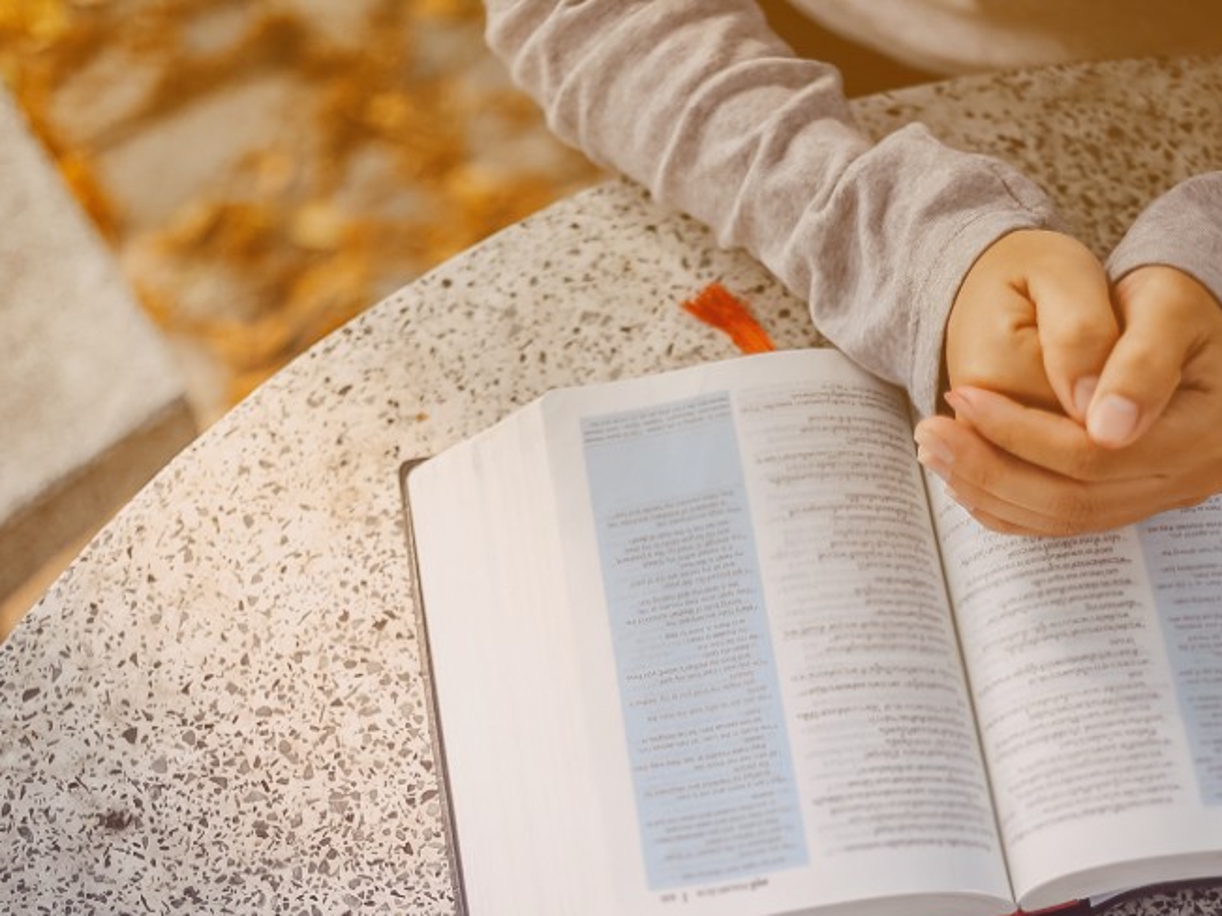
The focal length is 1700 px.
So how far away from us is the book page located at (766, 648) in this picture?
50.4 cm

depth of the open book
50.0 cm

